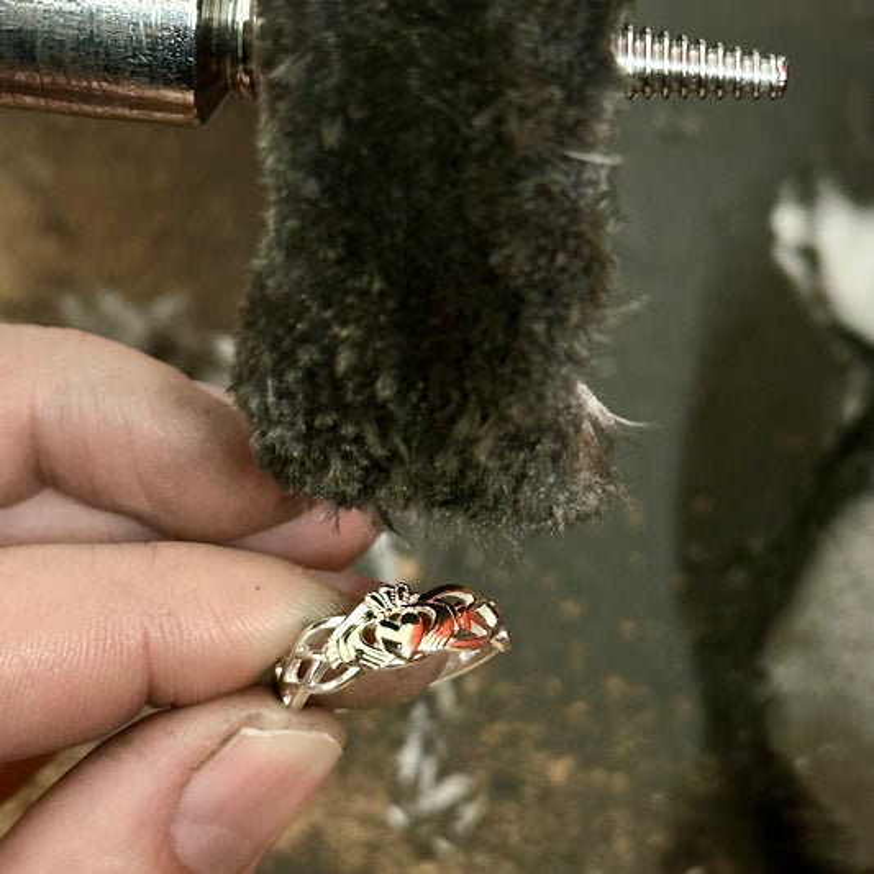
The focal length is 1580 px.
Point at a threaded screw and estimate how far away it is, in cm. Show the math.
Position in the image: (696, 68)
Edges: (614, 53), (787, 81)
Span in the image = √((787 − 614)² + (81 − 53)²) = 175 px
Real span ≈ 1.4 cm
Depth = focal length × real span ÷ span in the image = 1580 × 1.4 ÷ 175 = 12.6 cm
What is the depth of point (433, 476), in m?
0.12
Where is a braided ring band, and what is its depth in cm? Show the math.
Position in the image: (391, 640)
Edges: (274, 669), (499, 612)
Span in the image = √((499 − 274)² + (669 − 612)²) = 232 px
Real span ≈ 2.0 cm
Depth = focal length × real span ÷ span in the image = 1580 × 2.0 ÷ 232 = 13.6 cm
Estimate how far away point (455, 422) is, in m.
0.12
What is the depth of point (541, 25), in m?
0.11
